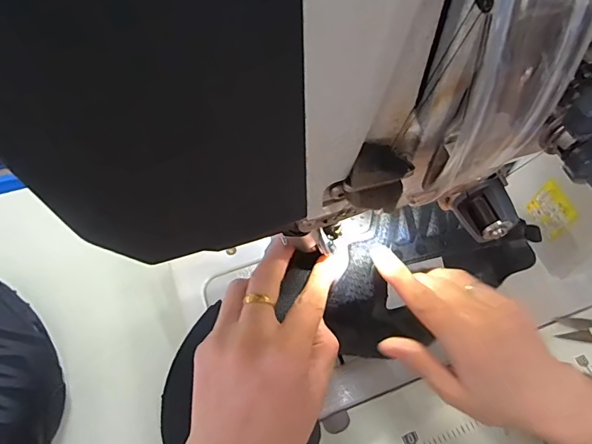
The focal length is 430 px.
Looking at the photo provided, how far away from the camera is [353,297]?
29.1cm

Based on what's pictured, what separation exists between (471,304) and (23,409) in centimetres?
36.9

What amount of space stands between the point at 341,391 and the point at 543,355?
0.213m

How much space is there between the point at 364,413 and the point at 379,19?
38.7 cm

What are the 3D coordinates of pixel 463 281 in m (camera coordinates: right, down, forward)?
(0.116, 0.041, 0.290)

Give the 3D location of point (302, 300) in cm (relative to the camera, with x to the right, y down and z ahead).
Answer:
(0.4, 4.7, 25.7)

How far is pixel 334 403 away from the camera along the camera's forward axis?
1.362 ft

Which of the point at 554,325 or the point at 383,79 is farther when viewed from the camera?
the point at 554,325

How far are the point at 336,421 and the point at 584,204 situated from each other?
1.032ft

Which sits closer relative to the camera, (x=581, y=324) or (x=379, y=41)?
(x=379, y=41)

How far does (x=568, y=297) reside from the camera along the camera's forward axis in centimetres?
45.7

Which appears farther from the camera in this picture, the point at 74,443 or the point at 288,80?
the point at 74,443

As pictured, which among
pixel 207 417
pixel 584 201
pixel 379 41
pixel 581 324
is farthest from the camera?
pixel 581 324

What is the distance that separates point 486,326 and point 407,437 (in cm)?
19.8

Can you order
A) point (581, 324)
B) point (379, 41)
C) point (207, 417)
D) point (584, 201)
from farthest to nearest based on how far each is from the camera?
point (581, 324), point (584, 201), point (207, 417), point (379, 41)

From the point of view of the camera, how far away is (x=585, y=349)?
0.425 metres

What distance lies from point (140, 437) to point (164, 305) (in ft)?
0.432

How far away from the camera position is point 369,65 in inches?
4.52

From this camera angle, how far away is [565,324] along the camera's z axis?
44.0 cm

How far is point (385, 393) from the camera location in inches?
16.28

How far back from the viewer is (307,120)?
127 millimetres

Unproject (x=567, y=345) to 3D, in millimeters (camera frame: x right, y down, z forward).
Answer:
(286, 130, 429)

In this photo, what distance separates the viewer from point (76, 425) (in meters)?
0.431
